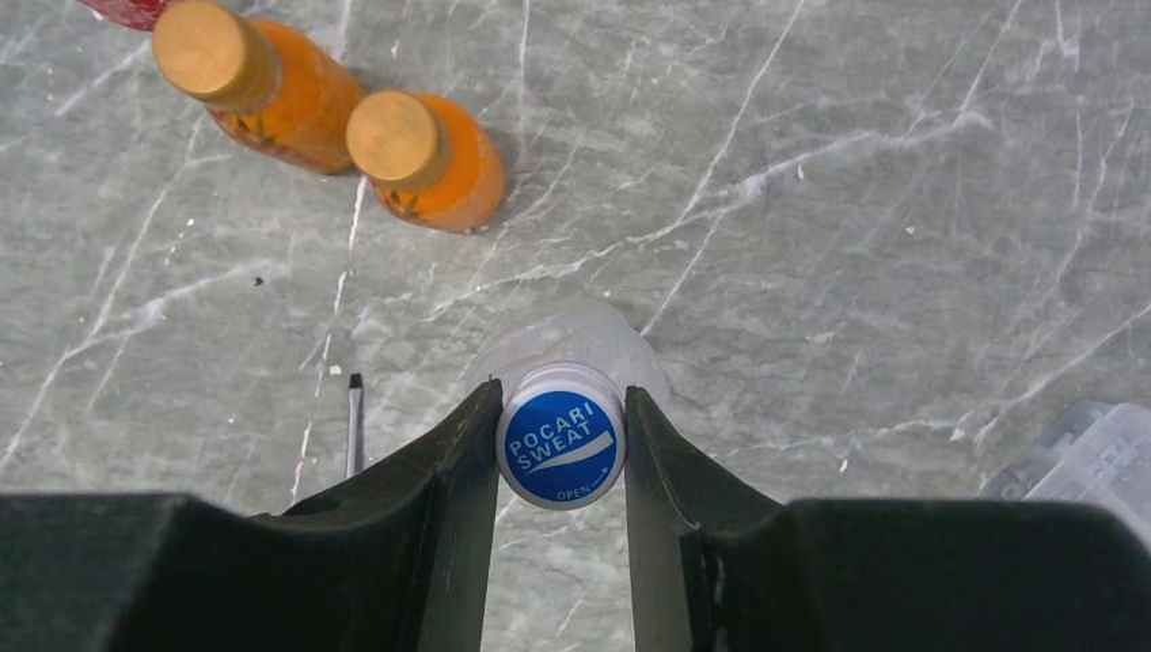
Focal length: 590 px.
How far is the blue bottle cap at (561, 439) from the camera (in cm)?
13.2
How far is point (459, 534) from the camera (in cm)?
9.5
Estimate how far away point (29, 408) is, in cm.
37.6
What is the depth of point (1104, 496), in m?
0.337
